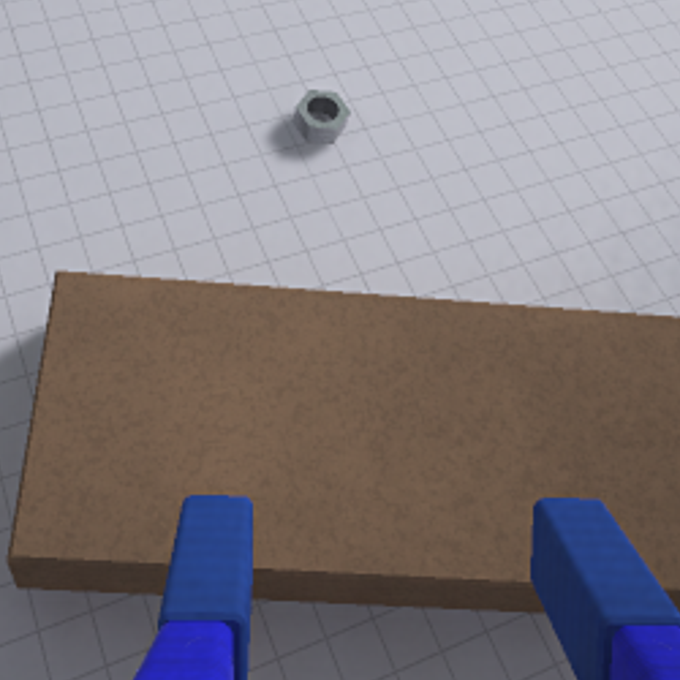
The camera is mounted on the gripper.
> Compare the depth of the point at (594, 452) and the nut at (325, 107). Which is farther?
The nut at (325, 107).
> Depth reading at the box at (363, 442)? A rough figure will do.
About 198 millimeters.
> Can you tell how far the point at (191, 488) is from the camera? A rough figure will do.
About 187 millimeters.
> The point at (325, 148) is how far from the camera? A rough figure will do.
About 256 millimeters.
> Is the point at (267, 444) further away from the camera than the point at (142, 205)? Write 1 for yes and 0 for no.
0
